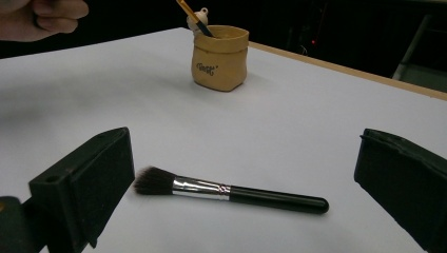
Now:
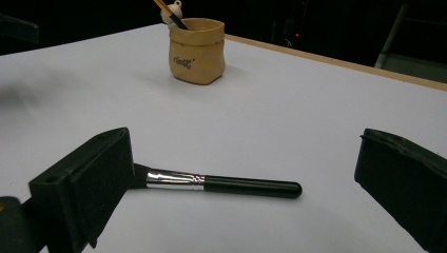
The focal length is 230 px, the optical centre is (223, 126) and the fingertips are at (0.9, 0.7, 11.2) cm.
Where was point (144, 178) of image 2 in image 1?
[170, 185]
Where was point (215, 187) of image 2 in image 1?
[240, 198]
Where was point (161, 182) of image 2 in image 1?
[187, 190]
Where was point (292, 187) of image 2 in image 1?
[319, 202]
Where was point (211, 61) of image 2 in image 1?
[234, 69]
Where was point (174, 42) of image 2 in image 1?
[198, 49]
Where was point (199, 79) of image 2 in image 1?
[221, 86]
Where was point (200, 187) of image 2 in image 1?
[226, 197]
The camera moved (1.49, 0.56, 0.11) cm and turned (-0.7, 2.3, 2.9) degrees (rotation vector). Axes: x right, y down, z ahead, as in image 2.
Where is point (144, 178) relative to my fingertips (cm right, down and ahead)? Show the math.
Same point in image 1: (170, 185)
Lens distortion: small
With the camera's turn undone = (170, 185) rotated by (0.7, -2.3, -2.9) degrees = (163, 185)
Parallax in x = 163 - 144 = 19 px
Pixels from centre = 163 - 223 = -60 px
Depth = (focal length * move right - pixels from centre * move ahead) / parallax = (230 * 1.49 - (-60) * 0.11) / 19 = (342.7 - (-6.6)) / 19 = 349.3 / 19 = 18.4 cm
Right of the camera = (x - centre x) * depth / focal length = (144 - 223) * 18.4 / 230 = -6.3 cm
Down from the camera = (y - centre y) * depth / focal length = (178 - 126) * 18.4 / 230 = 4.2 cm
From the fingertips = (right, down, depth) - fingertips = (-6.3, 4.2, 18.4) - (0.9, 0.7, 11.2) = (-7.2, 3.5, 7.2) cm
Is that point where the fingertips would close? no
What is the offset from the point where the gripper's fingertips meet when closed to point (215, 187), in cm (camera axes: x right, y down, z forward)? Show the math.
Same point in image 1: (240, 198)
Lens distortion: small
With the camera's turn undone = (240, 198) rotated by (0.7, -2.3, -2.9) degrees = (234, 194)
Parallax in x = 234 - 215 = 19 px
Pixels from centre = 234 - 223 = 11 px
Depth = (focal length * move right - pixels from centre * move ahead) / parallax = (230 * 1.49 - 11 * 0.11) / 19 = (342.7 - 1.21) / 19 = 341.49 / 19 = 18.0 cm
Right of the camera = (x - centre x) * depth / focal length = (215 - 223) * 18.0 / 230 = -0.6 cm
Down from the camera = (y - centre y) * depth / focal length = (187 - 126) * 18.0 / 230 = 4.8 cm
From the fingertips = (right, down, depth) - fingertips = (-0.6, 4.8, 18.0) - (0.9, 0.7, 11.2) = (-1.5, 4.1, 6.8) cm
Is that point where the fingertips would close? no
